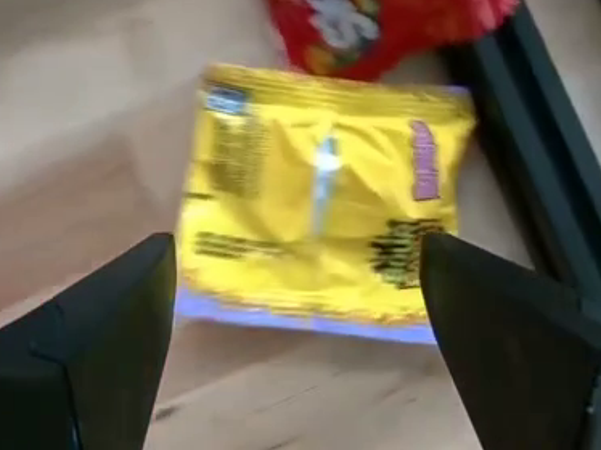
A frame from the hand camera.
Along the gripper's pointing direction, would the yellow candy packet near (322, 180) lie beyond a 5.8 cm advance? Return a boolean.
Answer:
false
